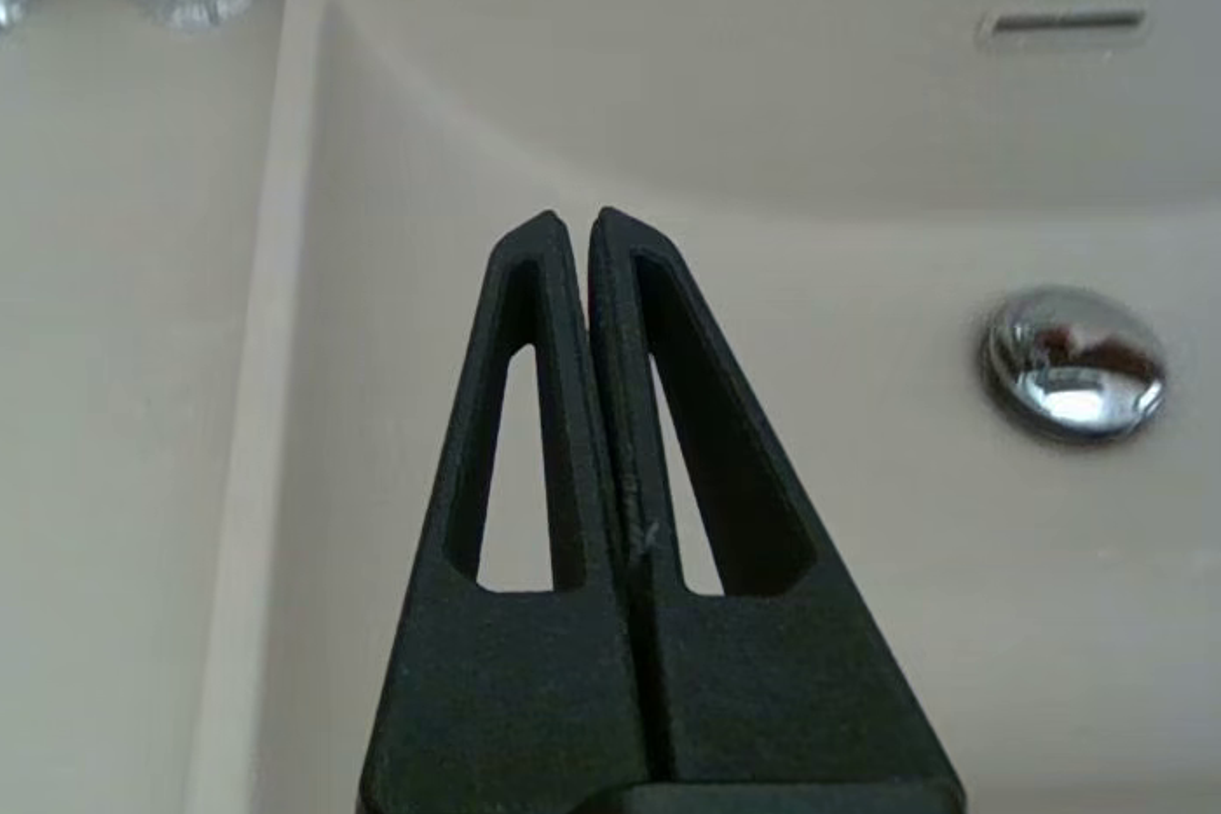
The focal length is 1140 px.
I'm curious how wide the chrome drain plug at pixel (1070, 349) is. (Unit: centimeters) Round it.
Around 7 cm

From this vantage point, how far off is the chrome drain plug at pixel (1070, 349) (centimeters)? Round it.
Around 45 cm

